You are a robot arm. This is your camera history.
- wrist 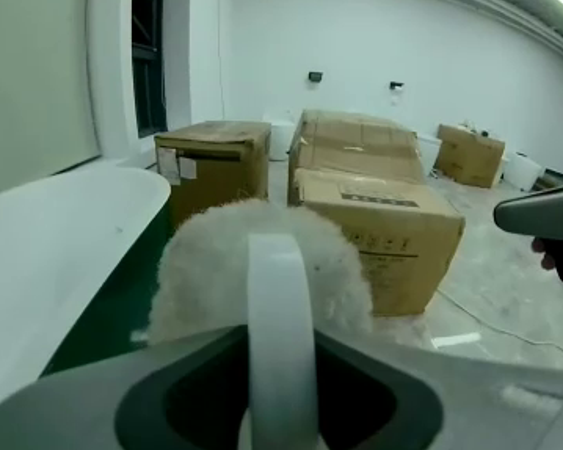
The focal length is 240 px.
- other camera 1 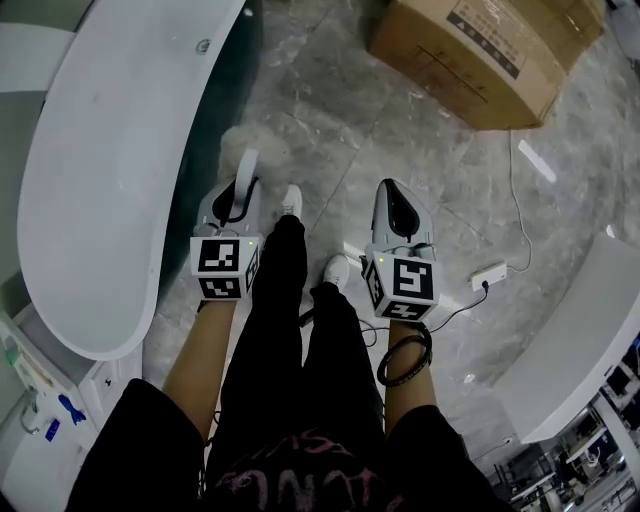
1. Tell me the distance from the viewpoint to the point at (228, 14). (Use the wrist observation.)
6.5 feet.
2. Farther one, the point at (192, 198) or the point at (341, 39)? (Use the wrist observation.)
The point at (341, 39) is further.
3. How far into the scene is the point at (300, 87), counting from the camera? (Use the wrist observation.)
Depth: 8.8 feet.
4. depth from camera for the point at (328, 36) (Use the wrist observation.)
Maybe 7.8 feet.
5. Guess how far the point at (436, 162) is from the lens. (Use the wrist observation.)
9.4 feet, roughly.
